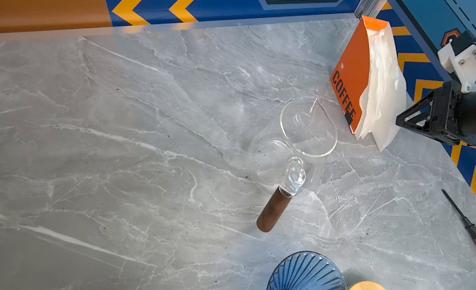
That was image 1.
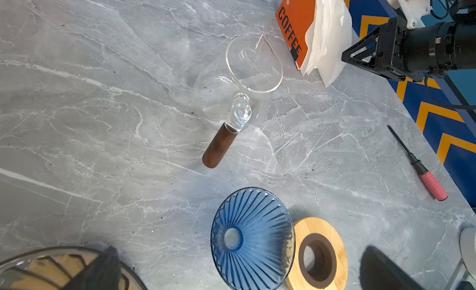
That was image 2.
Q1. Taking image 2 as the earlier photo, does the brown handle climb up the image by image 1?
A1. No.

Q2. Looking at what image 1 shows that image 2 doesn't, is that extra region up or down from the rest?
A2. Up.

